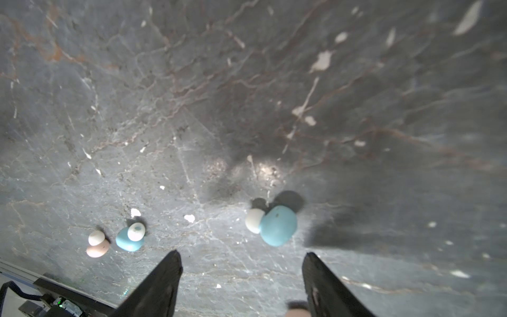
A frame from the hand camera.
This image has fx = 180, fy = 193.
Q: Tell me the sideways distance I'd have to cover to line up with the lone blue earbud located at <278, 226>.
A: right by 2.0 cm
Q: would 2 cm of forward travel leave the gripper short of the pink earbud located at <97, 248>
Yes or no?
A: yes
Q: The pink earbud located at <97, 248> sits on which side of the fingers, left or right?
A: left
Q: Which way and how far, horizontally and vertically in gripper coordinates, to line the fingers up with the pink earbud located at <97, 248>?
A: left by 13.4 cm, then down by 5.7 cm
